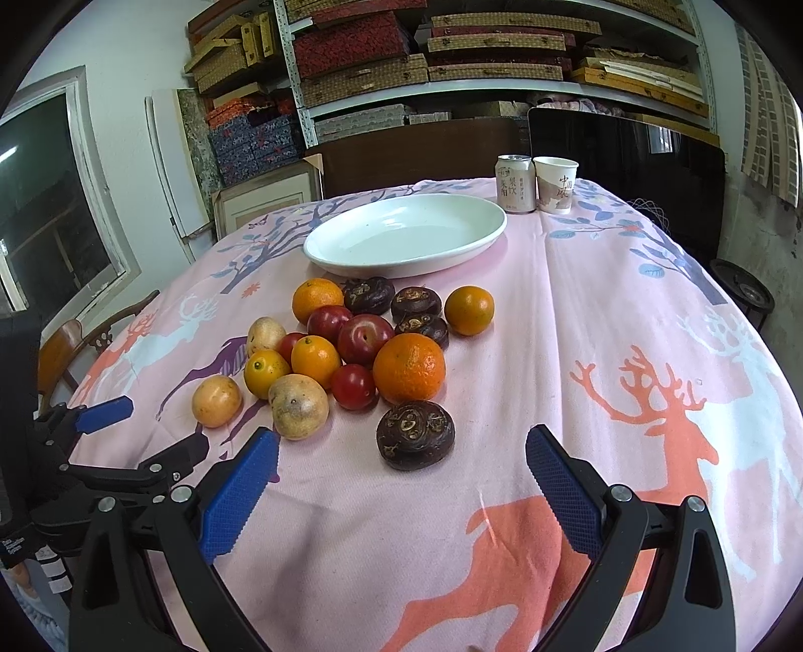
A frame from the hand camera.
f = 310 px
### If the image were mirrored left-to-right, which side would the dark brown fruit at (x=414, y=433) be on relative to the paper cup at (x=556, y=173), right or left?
right

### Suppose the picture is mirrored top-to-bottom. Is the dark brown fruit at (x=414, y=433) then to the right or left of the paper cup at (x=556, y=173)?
left

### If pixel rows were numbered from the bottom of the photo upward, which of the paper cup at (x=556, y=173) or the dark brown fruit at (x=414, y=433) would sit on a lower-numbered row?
the dark brown fruit

